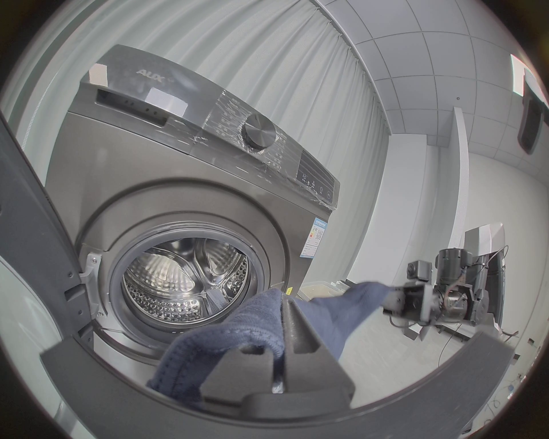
<question>Does the camera see the spot at pixel (336, 277) at a greater distance than the spot at pixel (170, 289)?</question>
<answer>Yes</answer>
<question>At what distance from the camera does the spot at pixel (339, 152) appear?</question>
<answer>1.26 metres</answer>
<question>What's the distance to the spot at pixel (344, 122) from the camera position?</question>
<answer>1.21 metres</answer>
<question>Need depth of the spot at pixel (355, 235) from the camera.</question>
<answer>1.96 metres</answer>
<question>How far does the spot at pixel (267, 107) lie from the point of view of this shot?</question>
<answer>0.77 metres</answer>
<question>Compute the norm of the vector from the spot at pixel (344, 122) to the spot at pixel (170, 289).</question>
<answer>1.78 metres</answer>
